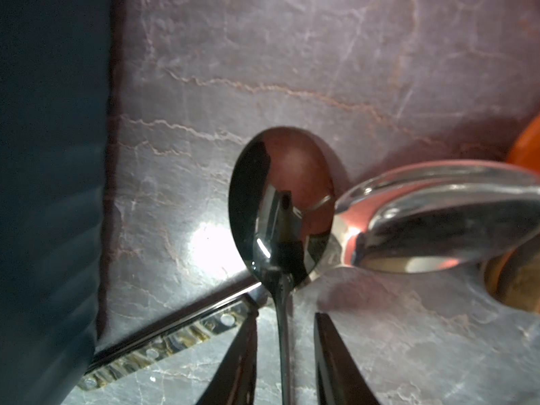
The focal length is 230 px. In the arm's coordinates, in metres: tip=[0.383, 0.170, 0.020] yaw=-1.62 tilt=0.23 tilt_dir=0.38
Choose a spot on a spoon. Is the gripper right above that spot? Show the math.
Spoon: at (523, 273)
Spot straight below the gripper: (287, 328)
Gap right in the image ≈ 0.084 m
Gap up in the image ≈ 0.030 m
Image right, in the arm's axes = (cos(yaw), sin(yaw)) = (cos(-1.62), sin(-1.62)) = (-0.049, -0.999)
Image up, in the arm's axes = (-sin(yaw), cos(yaw)) = (0.999, -0.049)
Move = gap right × image right + gap up × image up = 0.084 × (-0.049, -0.999) + 0.030 × (0.999, -0.049) = (0.026, -0.085) m
Goal = tip + move = (0.383, 0.170) + (0.026, -0.085) = (0.409, 0.085) m
Distance to move = √(0.026² + (-0.085)²) = 0.089 m
Lined up (within 0.02 m)? 0.089 ≥ 0.02, so no
